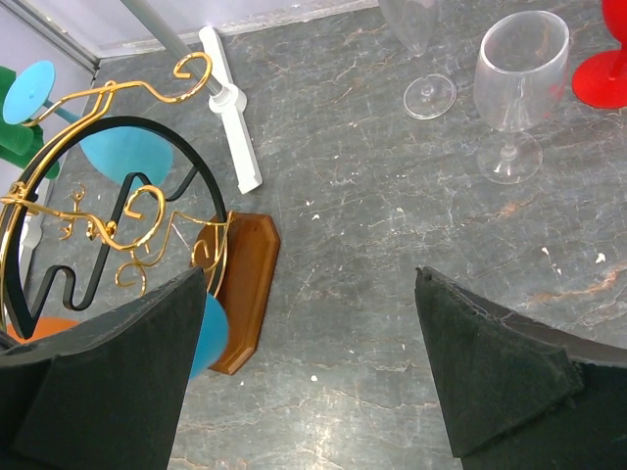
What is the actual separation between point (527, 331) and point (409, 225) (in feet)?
1.241

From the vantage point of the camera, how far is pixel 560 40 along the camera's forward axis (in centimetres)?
27.5

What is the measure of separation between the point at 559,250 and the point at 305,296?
0.285 m

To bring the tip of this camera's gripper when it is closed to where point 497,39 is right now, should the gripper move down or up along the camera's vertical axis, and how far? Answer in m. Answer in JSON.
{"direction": "up", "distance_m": 0.172}

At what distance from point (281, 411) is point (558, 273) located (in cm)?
33.7

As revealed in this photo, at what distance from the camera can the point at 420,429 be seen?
0.386 m

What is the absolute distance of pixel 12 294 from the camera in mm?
276

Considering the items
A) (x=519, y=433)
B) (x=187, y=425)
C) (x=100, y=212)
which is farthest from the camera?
(x=100, y=212)

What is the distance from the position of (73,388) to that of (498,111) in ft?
1.148

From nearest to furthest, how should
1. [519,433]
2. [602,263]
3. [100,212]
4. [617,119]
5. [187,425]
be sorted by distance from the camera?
[519,433] → [602,263] → [617,119] → [187,425] → [100,212]

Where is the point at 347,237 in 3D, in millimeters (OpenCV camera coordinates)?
(43, 2, 483)

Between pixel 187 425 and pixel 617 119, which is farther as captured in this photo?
pixel 187 425

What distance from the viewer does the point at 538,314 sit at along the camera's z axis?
0.377 m

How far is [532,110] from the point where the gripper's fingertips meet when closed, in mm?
272

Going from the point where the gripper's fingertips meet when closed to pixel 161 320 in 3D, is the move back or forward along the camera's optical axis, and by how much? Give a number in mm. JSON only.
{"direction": "back", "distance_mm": 43}

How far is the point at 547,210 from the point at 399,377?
238 millimetres

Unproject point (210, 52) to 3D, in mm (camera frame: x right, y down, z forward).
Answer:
(-183, -326, 674)

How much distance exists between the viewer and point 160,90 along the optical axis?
730 millimetres

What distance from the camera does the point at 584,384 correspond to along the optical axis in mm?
57

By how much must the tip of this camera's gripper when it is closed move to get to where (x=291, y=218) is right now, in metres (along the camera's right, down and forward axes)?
(-0.028, -0.041, 0.375)

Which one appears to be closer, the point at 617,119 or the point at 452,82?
the point at 617,119

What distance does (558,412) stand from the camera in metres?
0.063

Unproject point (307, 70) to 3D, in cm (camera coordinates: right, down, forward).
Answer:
(-1.0, -25.9, 59.8)

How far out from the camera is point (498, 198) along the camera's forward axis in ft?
1.399

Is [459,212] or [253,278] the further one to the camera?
[253,278]

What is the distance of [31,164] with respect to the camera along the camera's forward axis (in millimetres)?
291

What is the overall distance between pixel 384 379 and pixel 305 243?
19.3 centimetres
